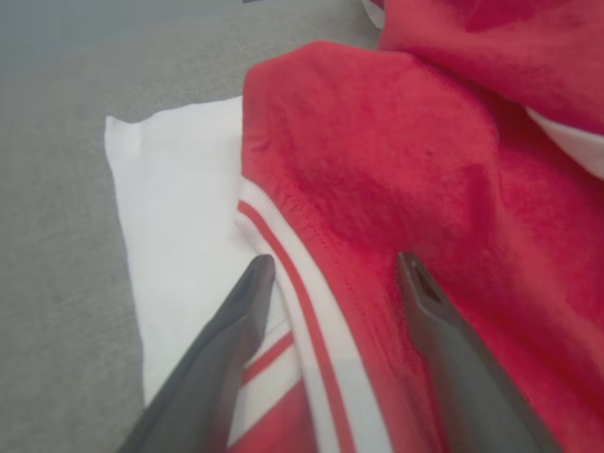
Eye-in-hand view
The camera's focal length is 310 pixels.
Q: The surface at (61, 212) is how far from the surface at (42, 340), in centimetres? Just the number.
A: 5
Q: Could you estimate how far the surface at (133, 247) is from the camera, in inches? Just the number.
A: 5
